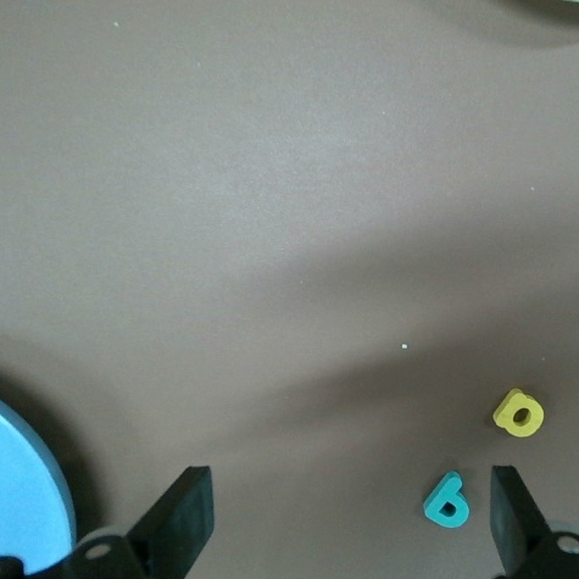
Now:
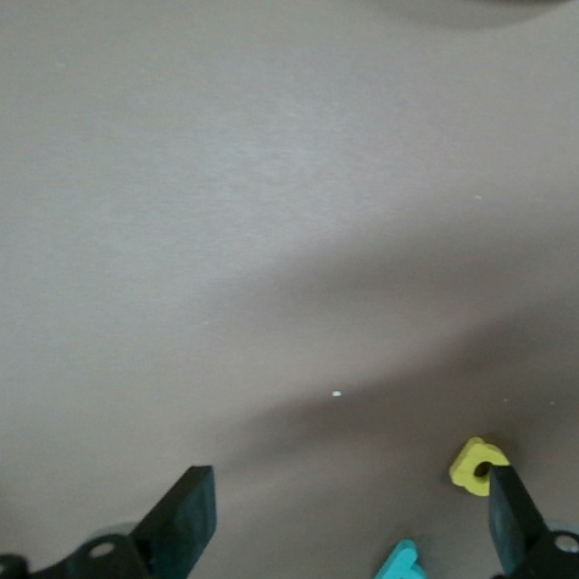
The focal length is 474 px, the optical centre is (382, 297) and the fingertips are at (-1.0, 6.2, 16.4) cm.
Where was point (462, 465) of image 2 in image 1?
[504, 410]
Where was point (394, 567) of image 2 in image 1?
[442, 492]
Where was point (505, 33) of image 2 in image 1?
[562, 51]
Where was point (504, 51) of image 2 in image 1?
[560, 67]
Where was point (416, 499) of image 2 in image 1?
[463, 437]
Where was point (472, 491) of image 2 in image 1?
[511, 433]
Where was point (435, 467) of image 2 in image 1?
[481, 411]
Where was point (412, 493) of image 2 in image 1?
[460, 432]
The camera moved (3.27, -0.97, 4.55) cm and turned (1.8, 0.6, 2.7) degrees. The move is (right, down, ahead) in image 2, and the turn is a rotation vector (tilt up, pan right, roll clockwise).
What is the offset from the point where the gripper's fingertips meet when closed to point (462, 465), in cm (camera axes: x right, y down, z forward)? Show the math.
Match in image 1: (504, 410)
Lens distortion: small
Without the rotation = (504, 410) rotated by (-1.8, -0.6, -2.7) degrees = (505, 420)
Shift in y = 420 - 465 = -45 px
Pixels from centre = 420 - 297 = 123 px
Depth = (focal length * move down - pixels from centre * move ahead) / shift = (474 * (-0.97) - 123 * 4.55) / (-45) = (-459.78 - 559.65) / (-45) = -1019.43 / (-45) = 22.7 cm
Right of the camera = (x - centre x) * depth / focal length = (462 - 382) * 22.7 / 474 = 3.8 cm
Down from the camera = (y - centre y) * depth / focal length = (465 - 297) * 22.7 / 474 = 8.0 cm
Offset = (right, down, depth) - fingertips = (3.8, 8.0, 22.7) - (-1.0, 6.2, 16.4) = (4.8, 1.8, 6.3) cm
Between the fingers? no
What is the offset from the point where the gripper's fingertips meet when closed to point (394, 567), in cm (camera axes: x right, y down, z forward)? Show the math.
Match in image 1: (442, 492)
Lens distortion: small
Without the rotation = (442, 492) rotated by (-1.8, -0.6, -2.7) degrees = (447, 506)
Shift in y = 506 - 567 = -61 px
Pixels from centre = 506 - 297 = 209 px
Depth = (focal length * move down - pixels from centre * move ahead) / shift = (474 * (-0.97) - 209 * 4.55) / (-61) = (-459.78 - 950.95) / (-61) = -1410.73 / (-61) = 23.1 cm
Right of the camera = (x - centre x) * depth / focal length = (394 - 382) * 23.1 / 474 = 0.6 cm
Down from the camera = (y - centre y) * depth / focal length = (567 - 297) * 23.1 / 474 = 13.2 cm
Offset = (right, down, depth) - fingertips = (0.6, 13.2, 23.1) - (-1.0, 6.2, 16.4) = (1.6, 7.0, 6.7) cm
Between the fingers? no
